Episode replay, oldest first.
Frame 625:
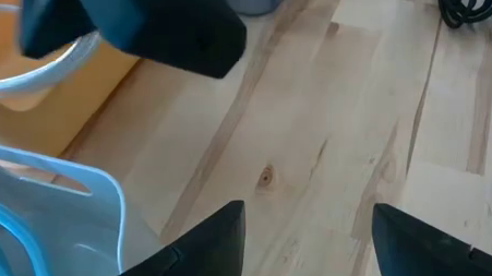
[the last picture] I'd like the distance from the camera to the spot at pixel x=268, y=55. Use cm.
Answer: It's 29.2 cm away.
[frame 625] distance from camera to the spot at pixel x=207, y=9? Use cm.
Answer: The spot at pixel x=207, y=9 sits about 12.8 cm away.
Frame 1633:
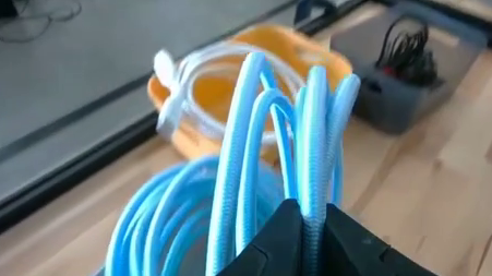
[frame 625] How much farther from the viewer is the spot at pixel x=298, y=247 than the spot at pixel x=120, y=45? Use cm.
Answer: by 8.1 cm
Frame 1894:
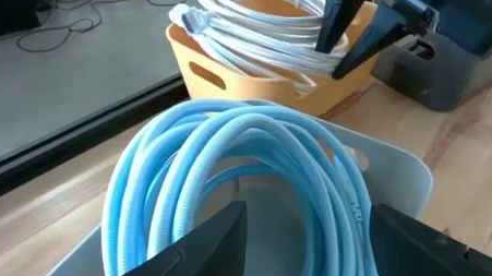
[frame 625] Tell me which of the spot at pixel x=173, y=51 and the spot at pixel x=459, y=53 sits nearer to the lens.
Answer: Should be the spot at pixel x=173, y=51.
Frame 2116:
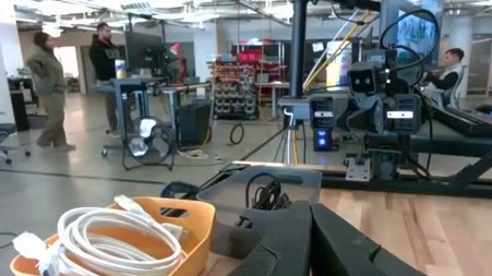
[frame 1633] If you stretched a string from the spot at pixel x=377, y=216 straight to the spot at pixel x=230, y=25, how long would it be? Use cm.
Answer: Close to 212.5 cm.
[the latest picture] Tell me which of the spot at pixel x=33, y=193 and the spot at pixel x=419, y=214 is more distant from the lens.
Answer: It would be the spot at pixel x=33, y=193.
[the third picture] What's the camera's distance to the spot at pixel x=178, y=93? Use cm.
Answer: Approximately 38.0 cm.
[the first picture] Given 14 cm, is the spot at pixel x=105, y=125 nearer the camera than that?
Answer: nope
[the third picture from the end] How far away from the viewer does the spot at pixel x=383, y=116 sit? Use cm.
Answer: Close to 42.5 cm.
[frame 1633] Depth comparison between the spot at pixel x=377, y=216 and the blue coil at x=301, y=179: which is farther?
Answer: That's the spot at pixel x=377, y=216.
